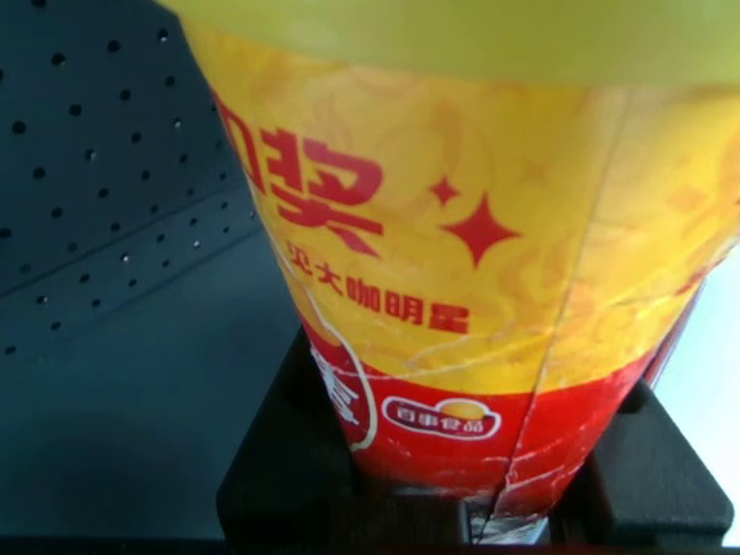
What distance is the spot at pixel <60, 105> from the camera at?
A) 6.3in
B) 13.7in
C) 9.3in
C) 9.3in
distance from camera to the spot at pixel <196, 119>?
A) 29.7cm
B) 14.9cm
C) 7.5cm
A) 29.7cm
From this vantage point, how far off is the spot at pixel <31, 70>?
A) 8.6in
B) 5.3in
A) 8.6in
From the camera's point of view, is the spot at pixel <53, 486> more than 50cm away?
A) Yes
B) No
B) No
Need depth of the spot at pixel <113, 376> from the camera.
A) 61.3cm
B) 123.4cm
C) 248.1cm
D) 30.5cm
D) 30.5cm
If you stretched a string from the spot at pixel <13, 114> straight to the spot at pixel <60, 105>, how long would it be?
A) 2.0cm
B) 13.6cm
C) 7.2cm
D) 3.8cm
A) 2.0cm
